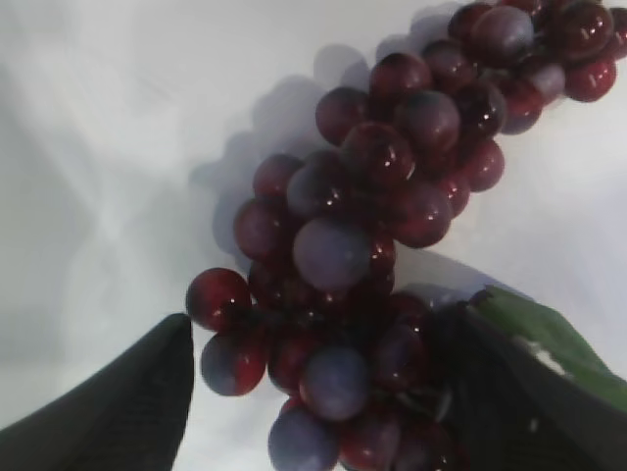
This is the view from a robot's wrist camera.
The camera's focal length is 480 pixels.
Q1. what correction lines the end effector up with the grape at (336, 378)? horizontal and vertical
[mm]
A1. Right: 3 mm and down: 5 mm

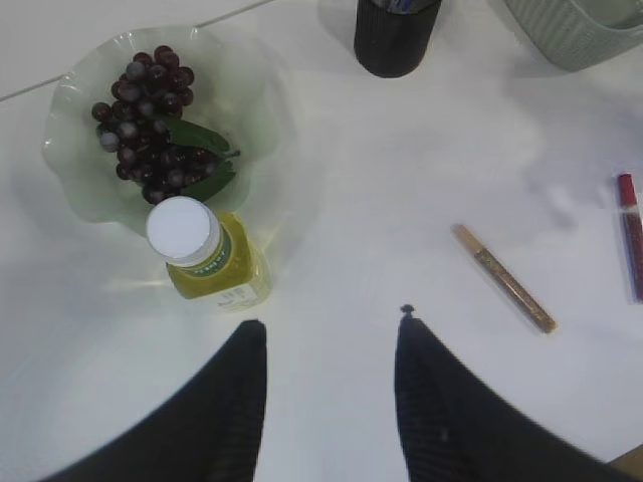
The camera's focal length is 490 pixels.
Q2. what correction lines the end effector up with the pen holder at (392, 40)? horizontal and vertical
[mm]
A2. Right: 64 mm and up: 66 mm

